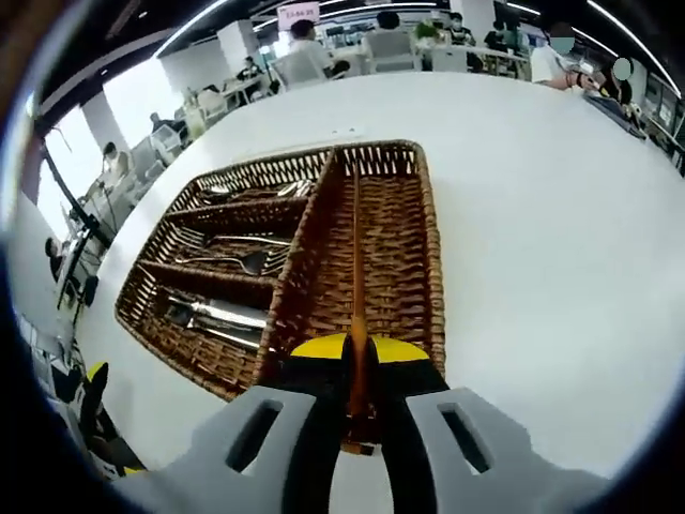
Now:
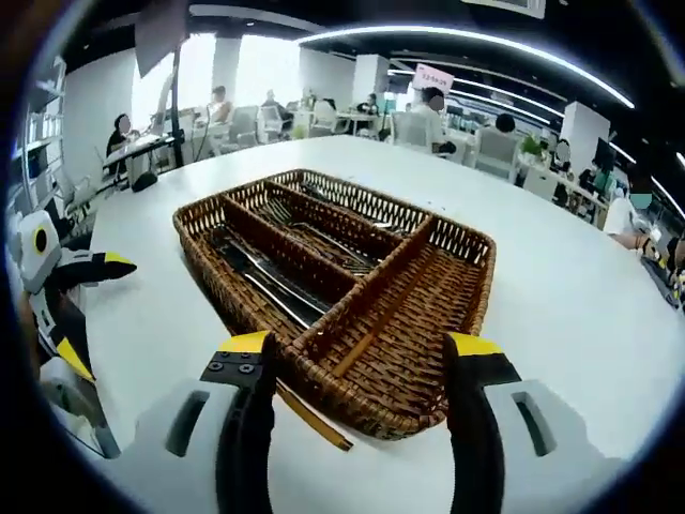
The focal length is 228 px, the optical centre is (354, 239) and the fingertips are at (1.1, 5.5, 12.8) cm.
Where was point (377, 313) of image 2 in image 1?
[323, 296]
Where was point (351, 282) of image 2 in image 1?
[269, 286]
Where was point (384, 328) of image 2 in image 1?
[338, 309]
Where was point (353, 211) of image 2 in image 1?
[258, 188]
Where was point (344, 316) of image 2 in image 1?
[286, 322]
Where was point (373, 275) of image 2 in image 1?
[288, 263]
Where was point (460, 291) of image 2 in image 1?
[405, 217]
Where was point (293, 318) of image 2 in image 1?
[251, 347]
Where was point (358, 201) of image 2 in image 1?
[256, 177]
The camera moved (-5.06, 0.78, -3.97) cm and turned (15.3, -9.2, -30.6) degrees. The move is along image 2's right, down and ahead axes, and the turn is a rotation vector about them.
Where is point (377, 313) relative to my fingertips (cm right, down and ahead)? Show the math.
In image 1: (323, 296)
Lens distortion: small
Without the rotation = (323, 296) rotated by (-15.3, 9.2, 30.6) degrees = (314, 345)
Shift in x = 314 - 377 = -63 px
Pixels from centre = 314 - 354 = -40 px
Depth = (focal length × move right - pixels from centre × move ahead) / shift = (228 × (-5.06) - (-40) × (-3.97)) / (-63) = (-1153.68 - 158.8) / (-63) = -1312.48 / (-63) = 20.8 cm
Right of the camera ≈ 2.1 cm
Down from the camera ≈ 7.0 cm
From the fingertips = (right, down, depth) - fingertips = (2.1, 7.0, 20.8) - (1.1, 5.5, 12.8) = (1.0, 1.5, 8.0) cm
Is that point where the fingertips would close? no
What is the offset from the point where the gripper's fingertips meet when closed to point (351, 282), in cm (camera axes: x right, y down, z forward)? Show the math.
In image 1: (269, 286)
Lens distortion: small
Without the rotation = (269, 286) rotated by (-15.3, 9.2, 30.6) degrees = (275, 304)
Shift in x = 275 - 351 = -76 px
Pixels from centre = 275 - 354 = -79 px
Depth = (focal length × move right - pixels from centre × move ahead) / shift = (228 × (-5.06) - (-79) × (-3.97)) / (-76) = (-1153.68 - 313.63) / (-76) = -1467.31 / (-76) = 19.3 cm
Right of the camera = (x - centre x) × depth / focal length = (351 - 354) × 19.3 / 228 = -0.3 cm
Down from the camera = (y - centre y) × depth / focal length = (282 - 239) × 19.3 / 228 = 3.6 cm
From the fingertips = (right, down, depth) - fingertips = (-0.3, 3.6, 19.3) - (1.1, 5.5, 12.8) = (-1.4, -1.9, 6.5) cm
Is that point where the fingertips would close? no
